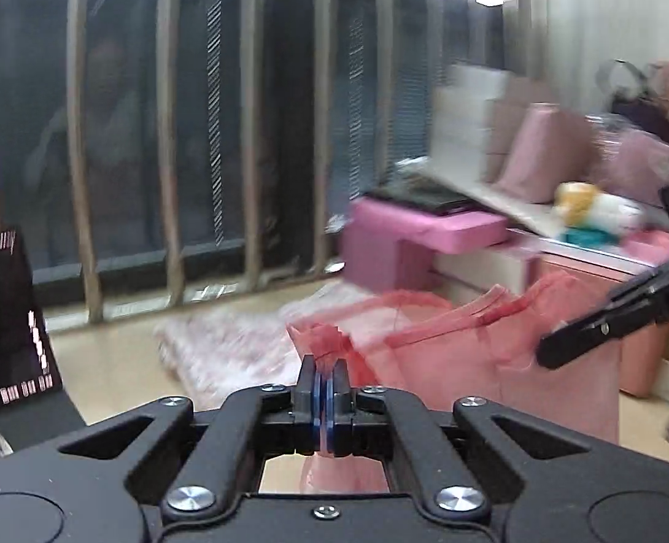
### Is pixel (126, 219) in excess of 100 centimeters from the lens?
no

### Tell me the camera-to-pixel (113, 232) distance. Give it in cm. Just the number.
65.3

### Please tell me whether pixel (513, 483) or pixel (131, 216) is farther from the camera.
pixel (131, 216)

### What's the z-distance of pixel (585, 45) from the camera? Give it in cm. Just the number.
92.6

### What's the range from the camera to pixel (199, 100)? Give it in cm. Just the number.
69.7

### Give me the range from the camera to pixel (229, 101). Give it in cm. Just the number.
71.9

